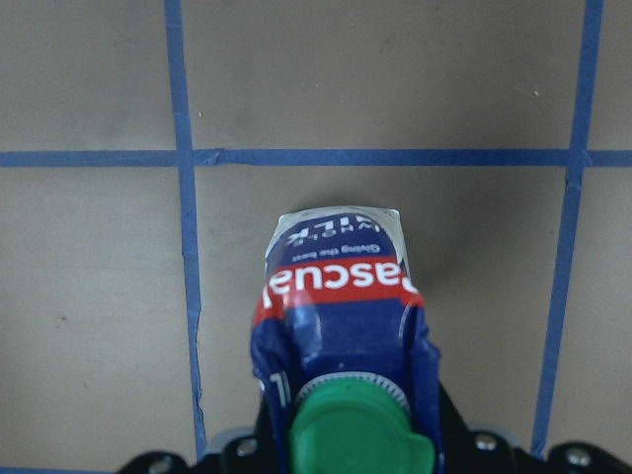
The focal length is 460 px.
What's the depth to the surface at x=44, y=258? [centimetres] Approximately 30.4 centimetres.
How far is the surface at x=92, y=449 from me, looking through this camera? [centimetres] Estimated at 33.8 centimetres.
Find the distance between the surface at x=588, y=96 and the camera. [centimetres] 26.5 centimetres from the camera.
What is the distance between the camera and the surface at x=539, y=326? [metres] It's about 0.300 metres away.
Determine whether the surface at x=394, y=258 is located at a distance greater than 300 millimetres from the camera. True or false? false
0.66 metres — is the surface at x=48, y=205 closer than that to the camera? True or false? true
